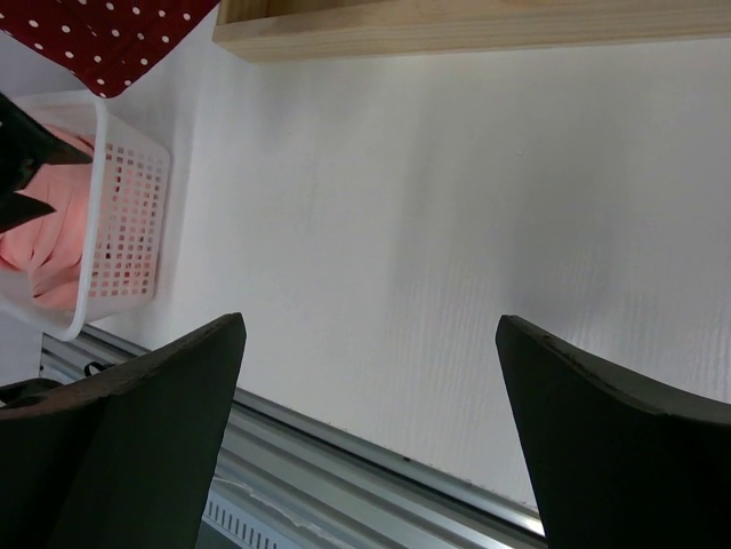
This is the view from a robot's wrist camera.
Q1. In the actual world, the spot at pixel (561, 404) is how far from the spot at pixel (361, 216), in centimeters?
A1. about 27.0 cm

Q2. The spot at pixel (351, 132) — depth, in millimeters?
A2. about 364 mm

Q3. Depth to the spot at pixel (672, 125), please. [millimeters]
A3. about 248 mm

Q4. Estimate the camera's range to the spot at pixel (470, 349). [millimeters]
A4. about 310 mm

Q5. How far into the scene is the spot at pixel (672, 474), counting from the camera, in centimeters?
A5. about 6.7 cm

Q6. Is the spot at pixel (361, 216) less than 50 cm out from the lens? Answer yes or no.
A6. yes

